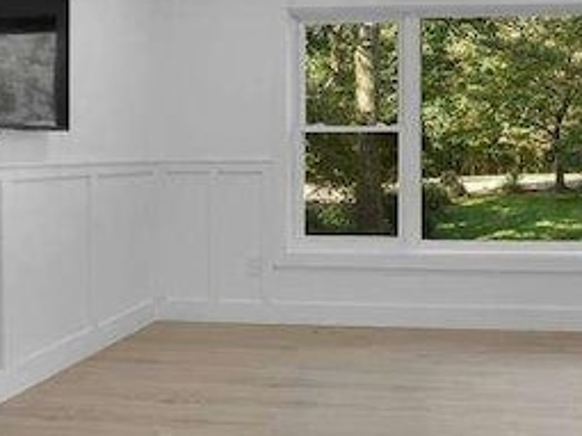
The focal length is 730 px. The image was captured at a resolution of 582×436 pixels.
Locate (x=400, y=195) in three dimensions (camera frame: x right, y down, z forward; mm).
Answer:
(725, -150, 4720)

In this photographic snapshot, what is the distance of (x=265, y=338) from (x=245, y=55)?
5.80 feet

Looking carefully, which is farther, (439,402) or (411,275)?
(411,275)

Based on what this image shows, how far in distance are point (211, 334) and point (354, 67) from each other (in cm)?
189

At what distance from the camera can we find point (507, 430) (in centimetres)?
285

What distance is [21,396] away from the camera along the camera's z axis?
3.63 m

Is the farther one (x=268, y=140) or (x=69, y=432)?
(x=268, y=140)

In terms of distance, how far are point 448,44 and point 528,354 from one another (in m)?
2.02

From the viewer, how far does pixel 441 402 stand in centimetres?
321

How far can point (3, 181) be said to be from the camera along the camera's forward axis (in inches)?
138

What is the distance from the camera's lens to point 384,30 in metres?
4.69

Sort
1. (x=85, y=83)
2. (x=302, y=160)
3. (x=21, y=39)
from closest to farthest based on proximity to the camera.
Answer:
(x=21, y=39) → (x=85, y=83) → (x=302, y=160)

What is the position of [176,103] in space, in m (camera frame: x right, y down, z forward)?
(-0.70, -0.74, 4.89)

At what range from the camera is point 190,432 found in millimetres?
3066

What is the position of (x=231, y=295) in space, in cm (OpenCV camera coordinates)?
(-34, 49, 488)

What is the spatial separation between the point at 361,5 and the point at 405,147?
938 mm

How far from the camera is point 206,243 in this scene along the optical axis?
4894 millimetres

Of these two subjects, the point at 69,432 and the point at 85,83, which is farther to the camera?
the point at 85,83

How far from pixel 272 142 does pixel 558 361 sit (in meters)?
2.20

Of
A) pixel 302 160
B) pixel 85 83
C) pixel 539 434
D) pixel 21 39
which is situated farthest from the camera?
pixel 302 160

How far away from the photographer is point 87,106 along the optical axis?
4.18 metres

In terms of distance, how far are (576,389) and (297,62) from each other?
2.69m

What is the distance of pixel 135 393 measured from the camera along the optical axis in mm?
3570
